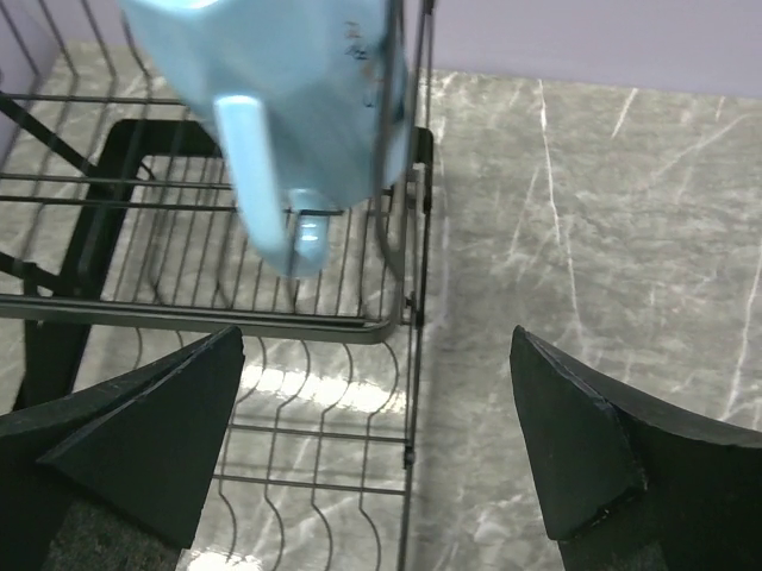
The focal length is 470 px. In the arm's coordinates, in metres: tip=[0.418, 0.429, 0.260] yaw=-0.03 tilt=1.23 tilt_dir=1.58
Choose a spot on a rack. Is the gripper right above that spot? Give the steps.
Rack: pixel (112, 167)
Spot straight below the gripper: (374, 343)
Gap right in the picture ≈ -0.256 m
Gap up in the picture ≈ 0.198 m
Picture right, in the arm's axes = (cos(yaw), sin(yaw)) = (cos(-0.03), sin(-0.03)) = (1.000, -0.030)
Picture up, in the arm's axes = (-sin(yaw), cos(yaw)) = (0.030, 1.000)
Move = gap right × picture right + gap up × picture up = -0.256 × (1.000, -0.030) + 0.198 × (0.030, 1.000) = (-0.250, 0.206) m
New position = tip + move = (0.418, 0.429) + (-0.250, 0.206) = (0.168, 0.635) m
Distance to move = √((-0.250)² + 0.206²) = 0.324 m
Lined up (within 0.02 m)? 0.324 ≥ 0.02, so no
